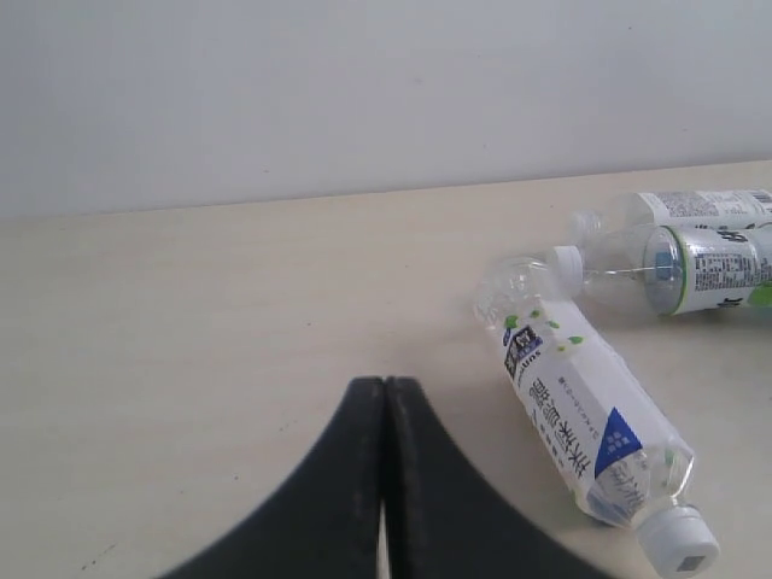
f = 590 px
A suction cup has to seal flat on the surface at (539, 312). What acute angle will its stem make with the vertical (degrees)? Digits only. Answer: 24
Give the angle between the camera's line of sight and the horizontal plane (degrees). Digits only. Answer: 33
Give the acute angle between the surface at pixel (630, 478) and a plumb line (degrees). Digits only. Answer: 25
